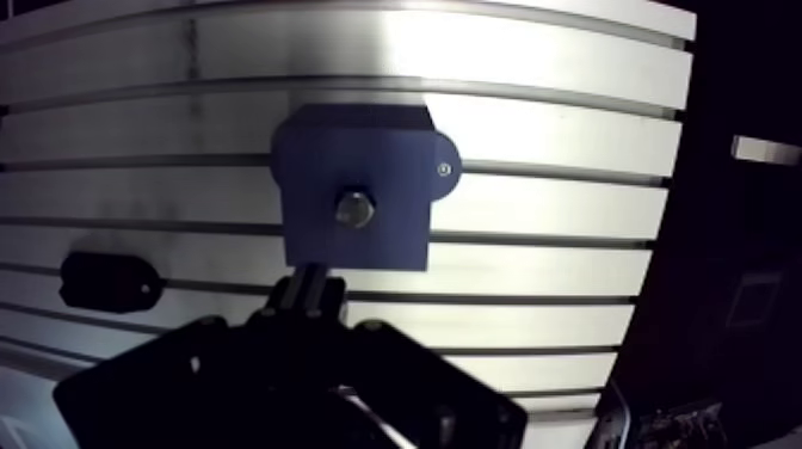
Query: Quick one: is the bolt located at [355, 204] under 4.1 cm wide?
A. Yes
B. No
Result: A
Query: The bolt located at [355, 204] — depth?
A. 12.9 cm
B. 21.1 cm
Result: B
